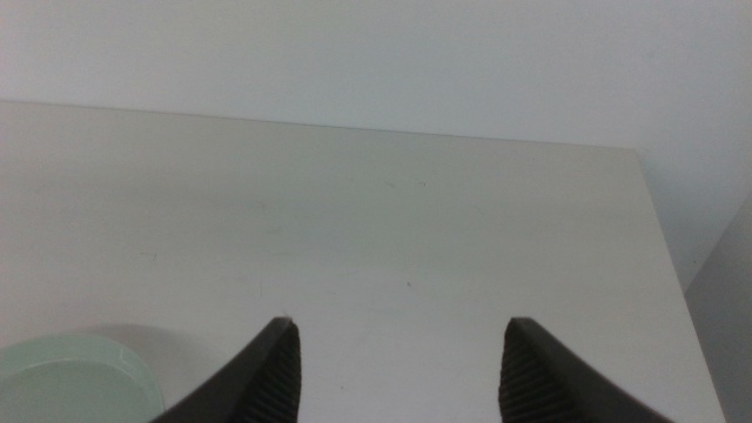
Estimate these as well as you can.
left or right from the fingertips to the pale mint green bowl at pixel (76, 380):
left
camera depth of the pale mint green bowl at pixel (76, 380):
15 inches
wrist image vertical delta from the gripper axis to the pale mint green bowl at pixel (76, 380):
down: 7 inches
